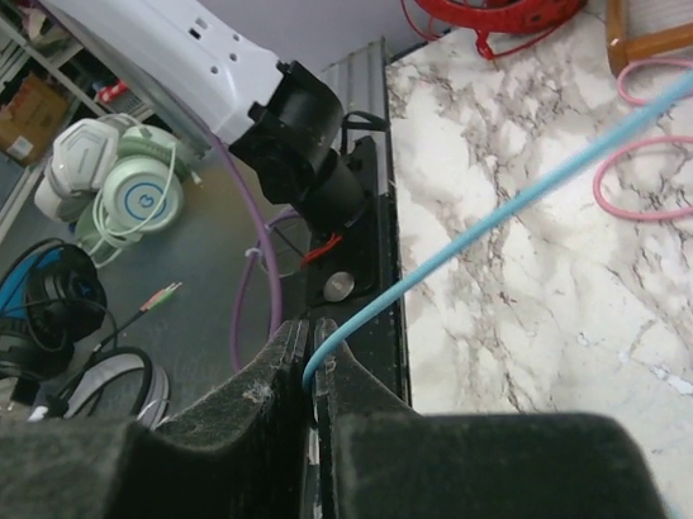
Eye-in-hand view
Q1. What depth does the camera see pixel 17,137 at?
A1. roughly 199.0 cm

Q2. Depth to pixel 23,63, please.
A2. roughly 213.6 cm

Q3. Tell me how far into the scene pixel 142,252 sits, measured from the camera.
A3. roughly 66.9 cm

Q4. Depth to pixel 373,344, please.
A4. roughly 38.5 cm

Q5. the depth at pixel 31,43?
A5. roughly 209.4 cm

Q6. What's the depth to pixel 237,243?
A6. roughly 56.1 cm

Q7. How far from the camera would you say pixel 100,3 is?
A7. roughly 31.9 cm

